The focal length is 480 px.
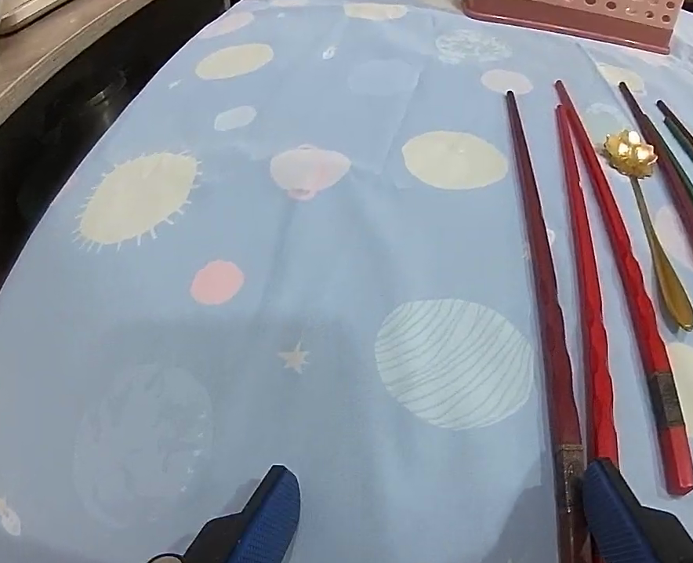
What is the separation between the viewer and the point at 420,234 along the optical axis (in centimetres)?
17.5

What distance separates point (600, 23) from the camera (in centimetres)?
31.4

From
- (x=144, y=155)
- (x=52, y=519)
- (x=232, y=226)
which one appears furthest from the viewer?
(x=144, y=155)

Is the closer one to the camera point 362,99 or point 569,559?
point 569,559

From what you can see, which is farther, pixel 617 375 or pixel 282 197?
pixel 282 197

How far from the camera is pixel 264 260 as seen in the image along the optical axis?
6.83 inches

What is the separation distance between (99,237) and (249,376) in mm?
108

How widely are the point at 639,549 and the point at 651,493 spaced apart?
4.9cm

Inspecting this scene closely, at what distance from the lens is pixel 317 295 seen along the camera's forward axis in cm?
16.1

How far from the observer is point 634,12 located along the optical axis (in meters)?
0.301

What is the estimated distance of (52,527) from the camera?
116 mm

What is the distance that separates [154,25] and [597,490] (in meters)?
0.666

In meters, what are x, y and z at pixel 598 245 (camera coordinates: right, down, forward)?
(0.095, -0.016, 0.167)

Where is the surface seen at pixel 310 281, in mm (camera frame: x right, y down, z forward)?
(-12, 0, 165)

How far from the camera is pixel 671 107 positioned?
0.240 meters

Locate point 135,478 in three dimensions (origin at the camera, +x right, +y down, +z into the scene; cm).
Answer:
(-6.5, 5.5, 12.5)

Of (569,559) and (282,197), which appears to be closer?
(569,559)

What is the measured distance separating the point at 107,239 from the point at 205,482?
121 millimetres

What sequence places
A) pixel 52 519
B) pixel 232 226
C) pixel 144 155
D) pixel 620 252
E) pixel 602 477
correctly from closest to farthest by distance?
pixel 602 477 → pixel 52 519 → pixel 620 252 → pixel 232 226 → pixel 144 155

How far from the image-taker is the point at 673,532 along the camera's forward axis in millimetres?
67

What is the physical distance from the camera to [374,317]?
0.153 m

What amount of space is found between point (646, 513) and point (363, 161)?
17.2cm

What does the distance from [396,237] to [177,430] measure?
10.0 centimetres
